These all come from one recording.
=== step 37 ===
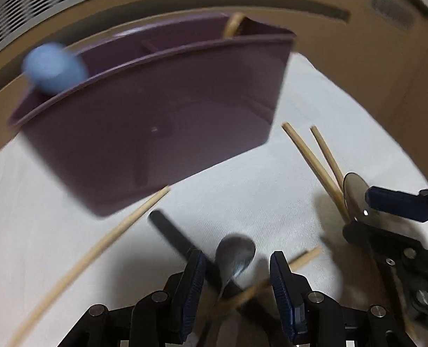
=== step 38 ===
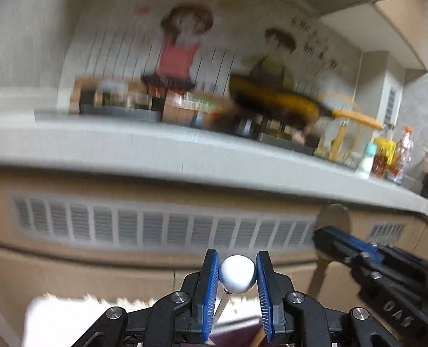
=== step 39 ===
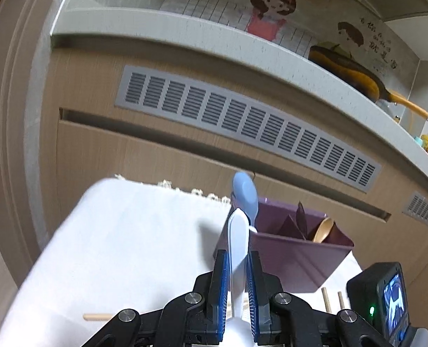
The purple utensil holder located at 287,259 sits 23 cm from the camera.
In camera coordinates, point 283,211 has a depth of 29 cm.
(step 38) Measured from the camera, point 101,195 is 26 cm away.
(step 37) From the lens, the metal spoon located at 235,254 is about 13 cm away.
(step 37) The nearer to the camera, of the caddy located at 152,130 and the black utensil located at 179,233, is the caddy.
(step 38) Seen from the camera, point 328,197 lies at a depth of 33 cm.
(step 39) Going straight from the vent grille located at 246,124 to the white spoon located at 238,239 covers 29 cm.
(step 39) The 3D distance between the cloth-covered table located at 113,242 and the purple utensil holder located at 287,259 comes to 23 cm.
